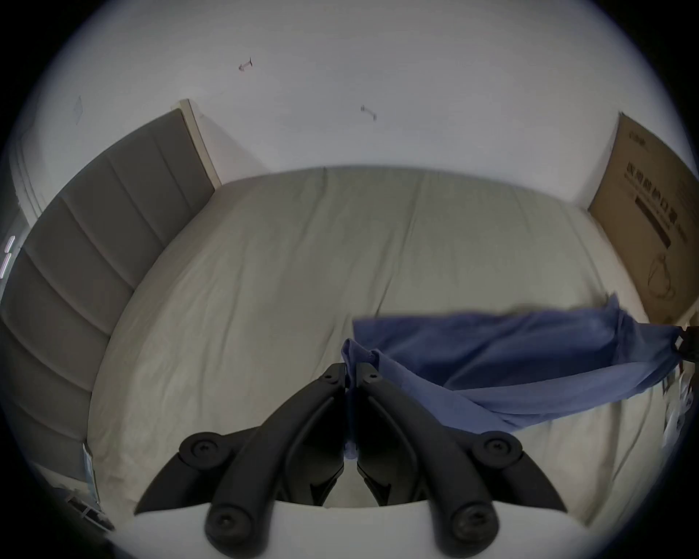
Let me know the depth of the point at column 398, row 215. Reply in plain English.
It's 378 millimetres away.
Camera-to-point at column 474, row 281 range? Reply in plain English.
271 millimetres or so.
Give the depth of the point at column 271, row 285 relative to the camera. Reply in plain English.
About 294 millimetres from the camera.
